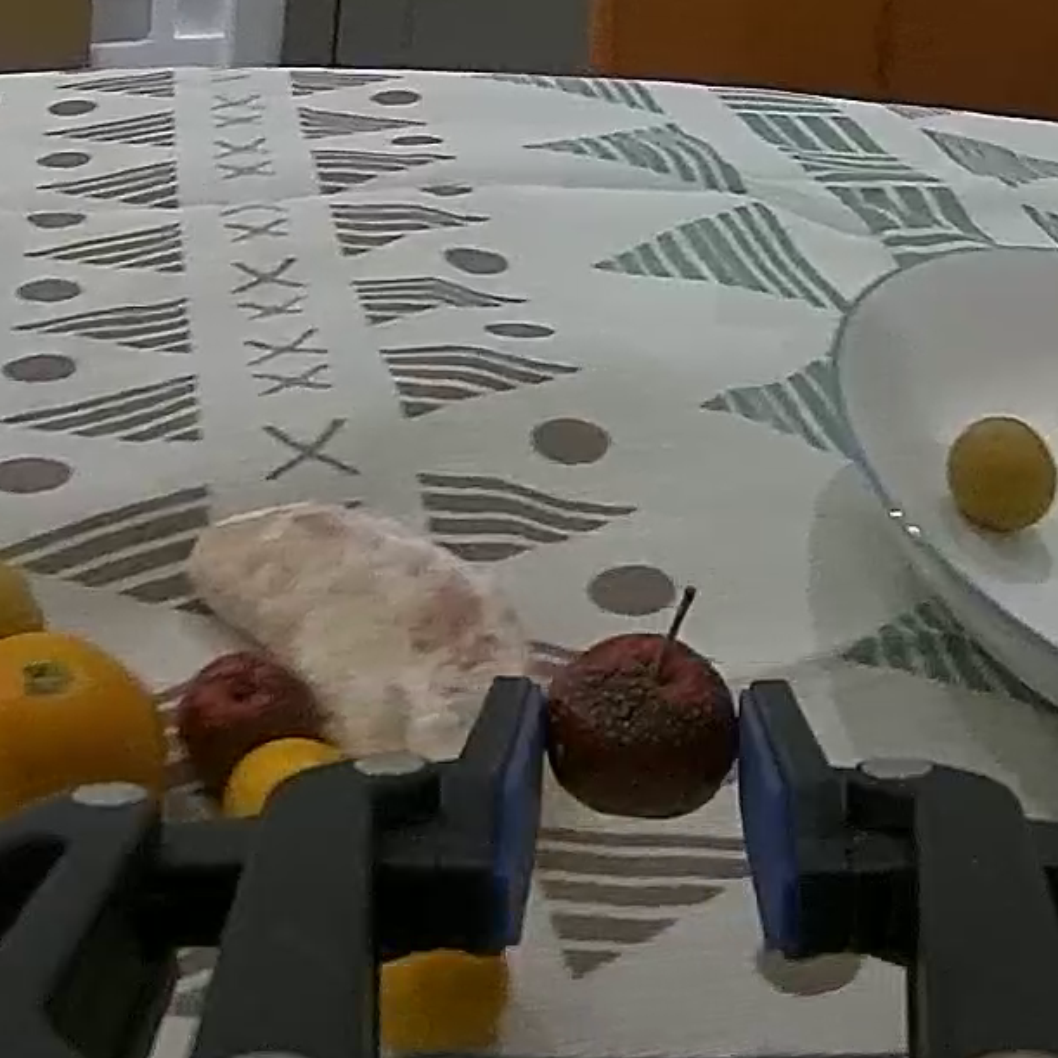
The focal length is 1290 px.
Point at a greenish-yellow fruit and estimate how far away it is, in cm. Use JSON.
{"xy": [1001, 471], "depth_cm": 29.1}
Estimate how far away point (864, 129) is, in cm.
53.9
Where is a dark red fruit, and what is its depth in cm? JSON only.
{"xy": [636, 714], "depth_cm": 13.9}
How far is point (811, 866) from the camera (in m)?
0.10
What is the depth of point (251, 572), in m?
0.24
